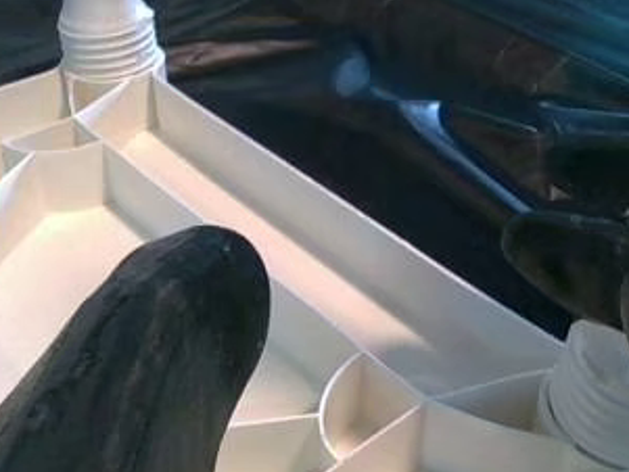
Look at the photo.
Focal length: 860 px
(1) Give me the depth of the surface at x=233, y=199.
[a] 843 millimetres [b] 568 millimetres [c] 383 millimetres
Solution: c
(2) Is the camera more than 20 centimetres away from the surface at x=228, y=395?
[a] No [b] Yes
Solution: a
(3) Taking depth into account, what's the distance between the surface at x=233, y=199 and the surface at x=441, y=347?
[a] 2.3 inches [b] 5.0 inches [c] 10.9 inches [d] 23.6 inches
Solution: b
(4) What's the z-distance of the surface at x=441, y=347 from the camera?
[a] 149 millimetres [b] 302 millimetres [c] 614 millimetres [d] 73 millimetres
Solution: b
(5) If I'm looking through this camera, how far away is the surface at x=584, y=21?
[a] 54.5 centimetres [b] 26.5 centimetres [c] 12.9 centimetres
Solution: a
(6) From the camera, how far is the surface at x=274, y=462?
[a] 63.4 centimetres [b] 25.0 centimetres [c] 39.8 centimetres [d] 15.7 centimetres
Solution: b
